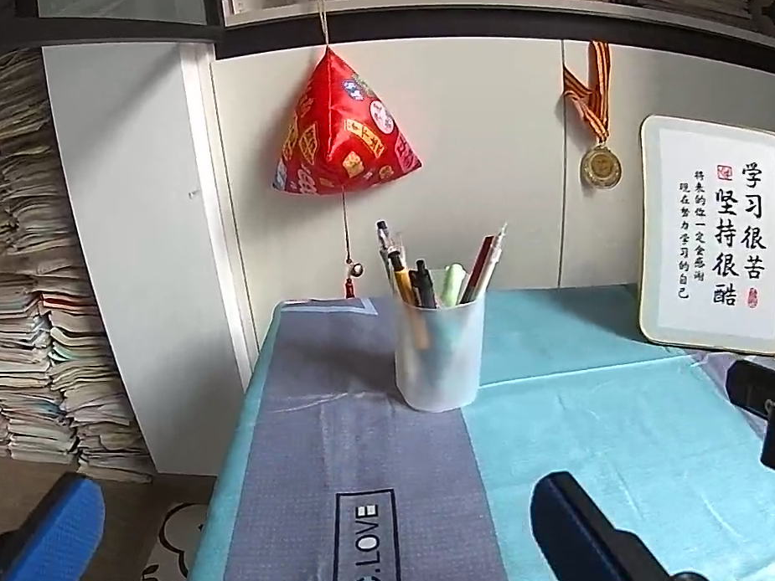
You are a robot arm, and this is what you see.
The translucent plastic pen cup at (439, 344) is approximately 6.8 cm in width.
Between the red pyramid ornament at (346, 144) and the translucent plastic pen cup at (439, 344), the one closer to the camera is the translucent plastic pen cup.
